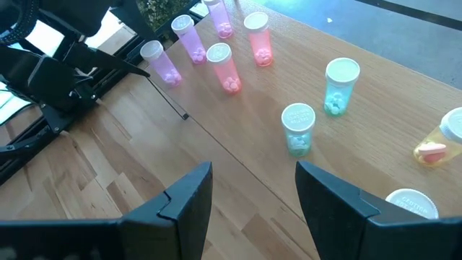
In the plane perpendicular to the gripper's axis, the tool must move to align with the pink medicine bottle seen at x=183, y=28 by 7.5 centimetres to the left and 7.2 centimetres up.
The arm's lateral step to align the jaws with the yellow-filled bottle seen at x=440, y=147 is 15.3 centimetres to the right.
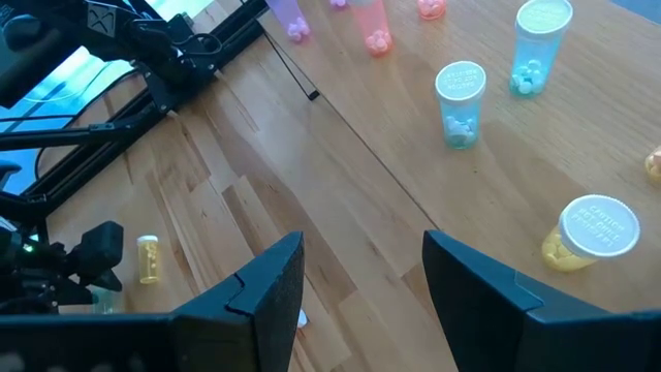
The arm's lateral step to align the jaws with the yellowish bottle seen at x=595, y=236 is 9.5 centimetres to the right.
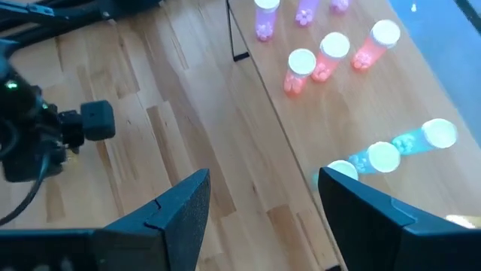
The arm's lateral step to align the jaws with the pink bottle seen at x=381, y=41 is 12.3 centimetres to the right.
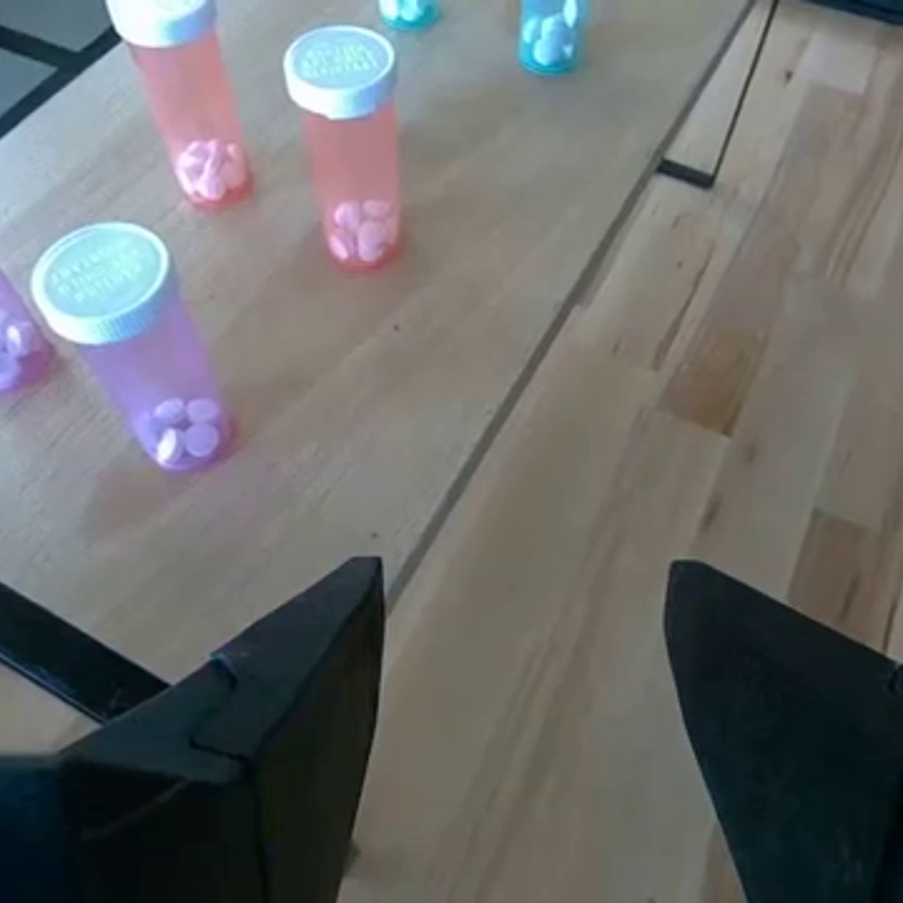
The arm's lateral step to align the jaws with the cap seen at x=342, y=53 is 4.0 centimetres to the left.
